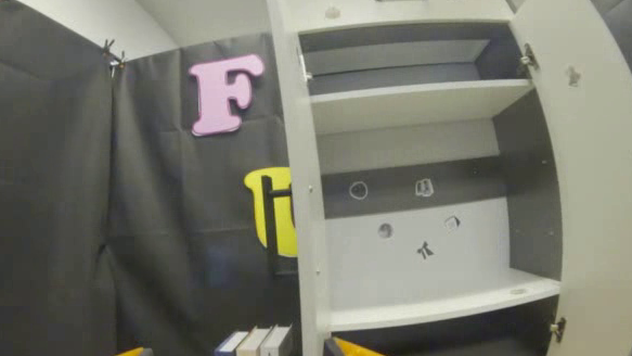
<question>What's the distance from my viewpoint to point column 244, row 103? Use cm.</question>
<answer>114.7</answer>
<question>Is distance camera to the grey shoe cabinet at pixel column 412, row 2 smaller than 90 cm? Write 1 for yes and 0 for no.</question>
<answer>1</answer>
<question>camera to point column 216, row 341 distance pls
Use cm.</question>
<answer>107.3</answer>
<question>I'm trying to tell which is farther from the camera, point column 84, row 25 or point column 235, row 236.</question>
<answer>point column 84, row 25</answer>
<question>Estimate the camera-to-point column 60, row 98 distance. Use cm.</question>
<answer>92.9</answer>
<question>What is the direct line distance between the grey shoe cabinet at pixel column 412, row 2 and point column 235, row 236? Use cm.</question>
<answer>93.0</answer>
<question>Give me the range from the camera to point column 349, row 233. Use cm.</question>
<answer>81.8</answer>
